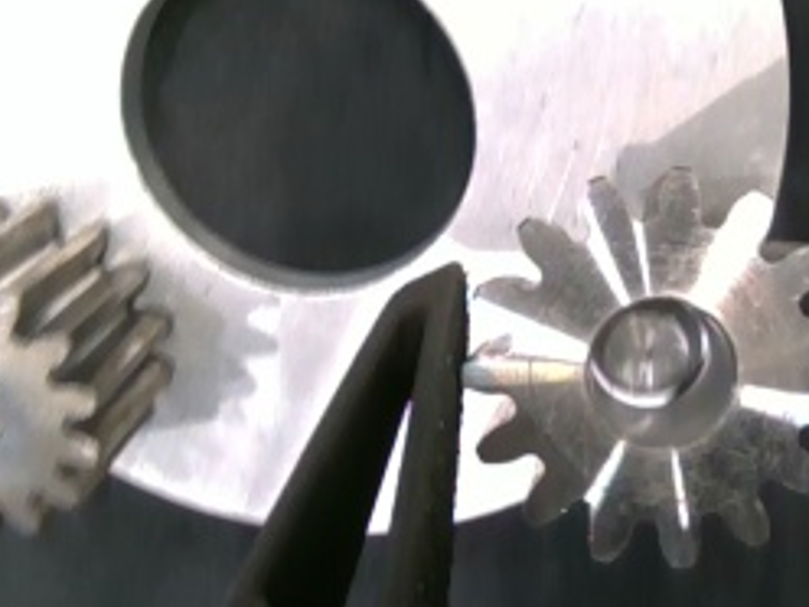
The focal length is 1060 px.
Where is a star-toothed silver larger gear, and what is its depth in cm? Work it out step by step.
Position in the image: (654, 367)
Edge pixels: (660, 177), (660, 543)
Span in pixels = 543 - 177 = 366 px
Actual span ~ 3.7 cm
Distance from the camera = focal length * actual span / span in pixels = 1060 * 3.7 / 366 = 10.7 cm
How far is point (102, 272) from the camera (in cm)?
14.9
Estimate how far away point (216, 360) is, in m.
0.16
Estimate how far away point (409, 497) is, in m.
0.09
